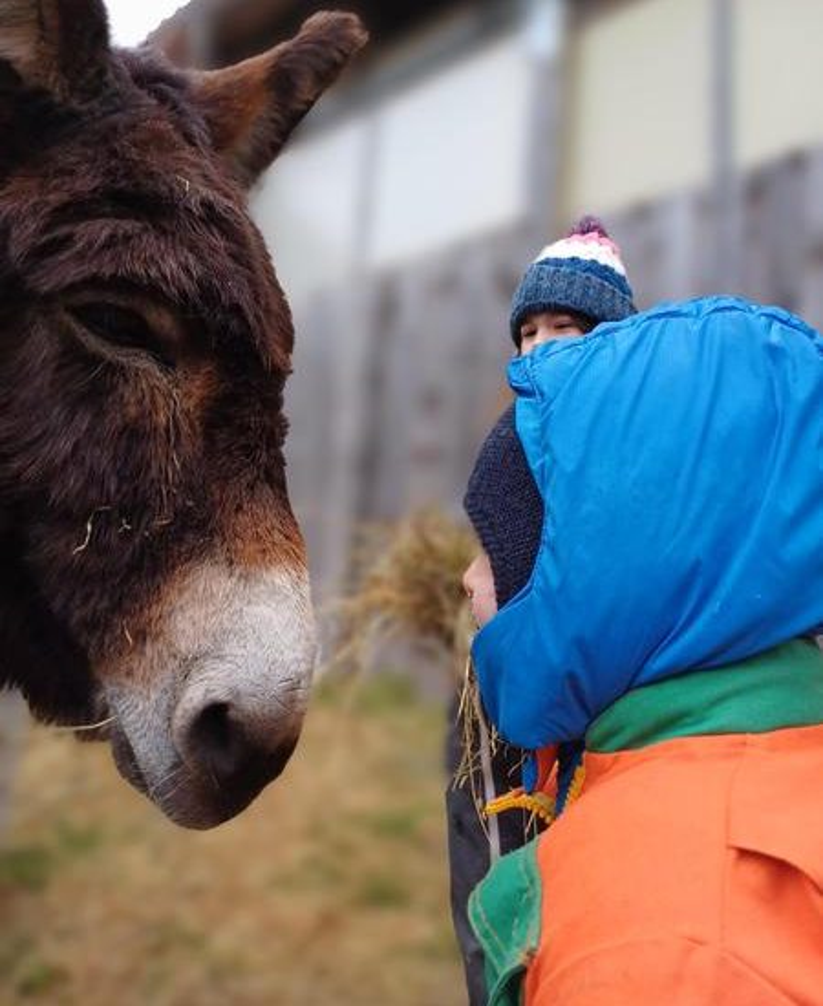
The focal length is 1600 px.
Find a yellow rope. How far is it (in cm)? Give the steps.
Position in the image: (536, 800)
Edge pixels: (483, 813), (582, 789)
Span in pixels = sqrt((582 - 483)^2 + (813 - 789)^2) = 102 px
Real span ≈ 8.2 cm
Distance from the camera = focal length * real span / span in pixels = 1600 * 8.2 / 102 = 128.6 cm
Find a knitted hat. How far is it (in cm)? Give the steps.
Position in the image: (505, 509)
Edge pixels: (500, 417), (511, 599)
Span in pixels = sqrt((511 - 500)^2 + (599 - 417)^2) = 182 px
Real span ≈ 13.8 cm
Distance from the camera = focal length * real span / span in pixels = 1600 * 13.8 / 182 = 121.3 cm
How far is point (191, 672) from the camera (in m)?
1.302
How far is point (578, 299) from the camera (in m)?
1.442
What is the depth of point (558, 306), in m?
1.455
